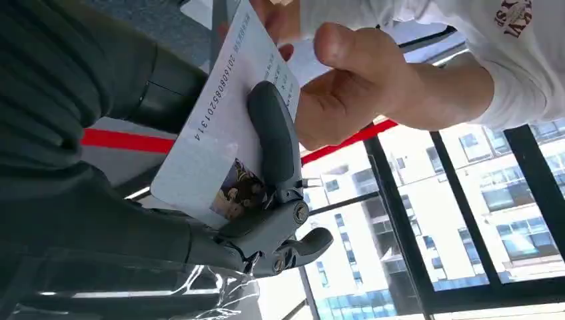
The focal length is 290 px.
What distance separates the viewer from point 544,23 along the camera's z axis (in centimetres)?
51.2

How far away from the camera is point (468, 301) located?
2669 mm

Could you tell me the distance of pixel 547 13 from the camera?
506mm

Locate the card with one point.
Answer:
(220, 140)

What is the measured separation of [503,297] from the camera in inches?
99.58
